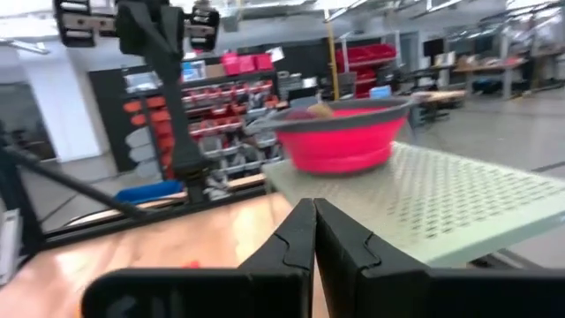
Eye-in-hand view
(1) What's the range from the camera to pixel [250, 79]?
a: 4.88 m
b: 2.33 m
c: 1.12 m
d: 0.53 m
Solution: b
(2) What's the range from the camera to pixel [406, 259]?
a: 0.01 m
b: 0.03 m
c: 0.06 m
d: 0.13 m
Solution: c
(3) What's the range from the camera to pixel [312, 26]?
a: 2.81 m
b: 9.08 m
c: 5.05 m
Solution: c
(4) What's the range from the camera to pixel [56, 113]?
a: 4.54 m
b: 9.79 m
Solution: a
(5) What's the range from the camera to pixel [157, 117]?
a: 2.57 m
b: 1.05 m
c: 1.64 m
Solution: a
